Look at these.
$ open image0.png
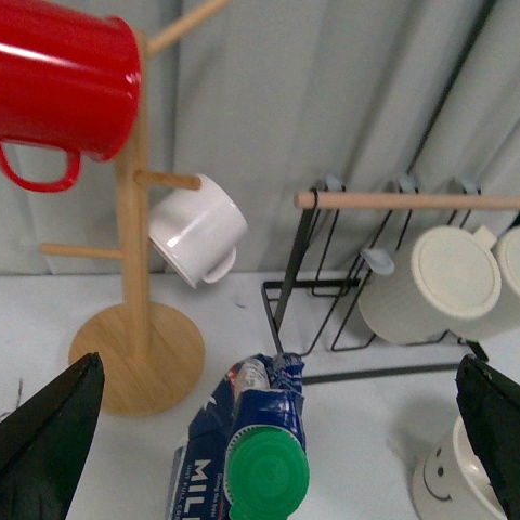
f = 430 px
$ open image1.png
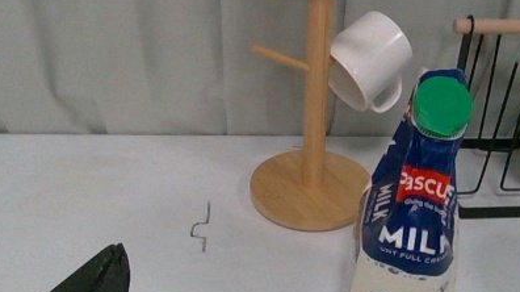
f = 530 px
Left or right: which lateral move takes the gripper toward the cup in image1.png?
right

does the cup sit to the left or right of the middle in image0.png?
left

